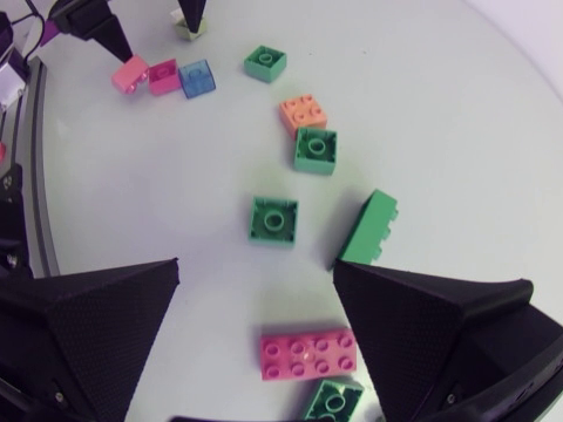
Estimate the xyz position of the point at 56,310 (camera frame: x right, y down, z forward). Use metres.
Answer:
(-0.045, 0.021, 0.037)

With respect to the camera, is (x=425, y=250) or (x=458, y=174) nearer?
(x=425, y=250)

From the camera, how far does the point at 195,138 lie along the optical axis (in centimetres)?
22.6

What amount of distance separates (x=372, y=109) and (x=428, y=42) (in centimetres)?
19.8

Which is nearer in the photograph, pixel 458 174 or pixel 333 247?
pixel 333 247

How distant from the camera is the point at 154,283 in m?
0.085

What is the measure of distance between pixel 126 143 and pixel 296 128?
165mm

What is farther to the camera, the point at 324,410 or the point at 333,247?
the point at 333,247

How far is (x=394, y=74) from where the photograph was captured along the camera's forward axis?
0.850ft

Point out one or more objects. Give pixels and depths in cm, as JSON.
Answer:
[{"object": "long pink brick", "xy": [305, 353], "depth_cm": 15.4}]

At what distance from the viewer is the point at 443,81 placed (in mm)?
261

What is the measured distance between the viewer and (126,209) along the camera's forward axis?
0.203m

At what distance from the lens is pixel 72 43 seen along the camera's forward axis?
0.303 metres

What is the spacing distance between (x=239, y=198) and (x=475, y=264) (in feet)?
0.714

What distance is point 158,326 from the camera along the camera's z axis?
0.293 ft

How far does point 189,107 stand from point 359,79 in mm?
181

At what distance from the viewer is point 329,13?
0.300 m

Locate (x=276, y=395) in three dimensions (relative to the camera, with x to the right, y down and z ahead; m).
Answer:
(-0.001, 0.134, 0.160)
